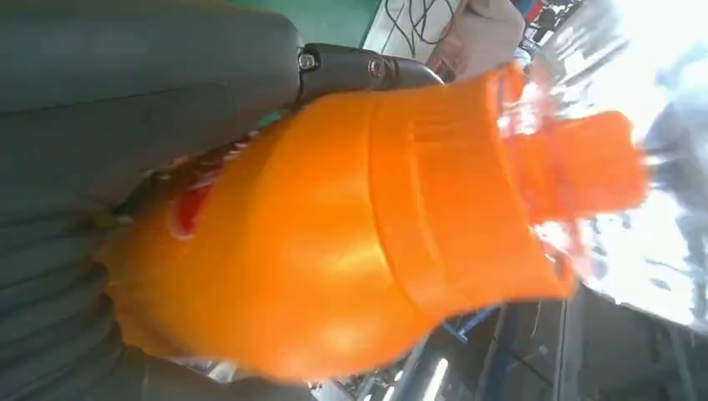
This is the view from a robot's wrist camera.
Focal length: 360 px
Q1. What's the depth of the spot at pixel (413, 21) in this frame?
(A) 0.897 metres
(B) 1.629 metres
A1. (A) 0.897 metres

